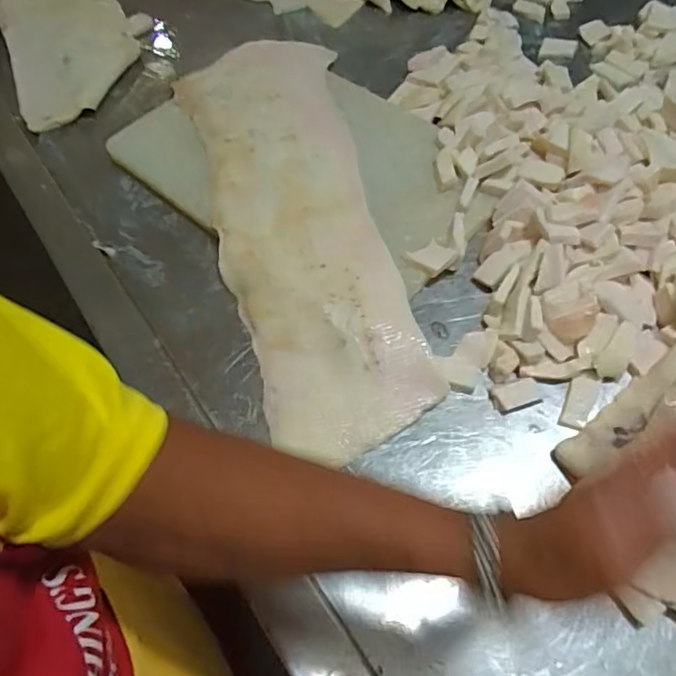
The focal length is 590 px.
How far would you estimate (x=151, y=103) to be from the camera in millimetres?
776

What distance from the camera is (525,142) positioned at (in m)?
0.692

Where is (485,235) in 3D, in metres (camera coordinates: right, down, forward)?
(0.165, -0.114, 0.652)

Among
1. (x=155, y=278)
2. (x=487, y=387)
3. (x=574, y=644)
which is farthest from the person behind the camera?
(x=155, y=278)

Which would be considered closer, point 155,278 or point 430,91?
point 155,278

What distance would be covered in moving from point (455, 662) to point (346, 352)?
27.6 centimetres

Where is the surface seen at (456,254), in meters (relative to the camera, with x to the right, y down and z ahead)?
(0.125, -0.088, 0.617)

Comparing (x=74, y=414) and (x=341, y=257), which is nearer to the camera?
(x=74, y=414)

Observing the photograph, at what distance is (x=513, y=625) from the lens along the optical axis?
18.63 inches

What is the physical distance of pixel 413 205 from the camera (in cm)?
65.3

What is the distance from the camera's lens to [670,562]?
45.8cm

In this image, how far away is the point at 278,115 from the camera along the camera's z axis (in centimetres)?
71.4

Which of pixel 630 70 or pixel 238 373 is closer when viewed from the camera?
pixel 238 373

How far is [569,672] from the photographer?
457 mm

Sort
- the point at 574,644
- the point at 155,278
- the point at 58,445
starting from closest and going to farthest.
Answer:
1. the point at 58,445
2. the point at 574,644
3. the point at 155,278

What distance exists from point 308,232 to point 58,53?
48.6 cm

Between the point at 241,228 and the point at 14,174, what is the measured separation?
1.007 ft

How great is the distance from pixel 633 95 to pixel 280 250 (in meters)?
0.476

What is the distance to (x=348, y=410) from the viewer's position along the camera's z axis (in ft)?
1.836

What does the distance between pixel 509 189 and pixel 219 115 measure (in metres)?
0.361

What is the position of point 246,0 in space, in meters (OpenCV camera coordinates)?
(-0.142, -0.526, 0.898)

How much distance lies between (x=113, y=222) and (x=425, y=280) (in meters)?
0.365

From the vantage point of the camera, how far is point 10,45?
0.836 meters
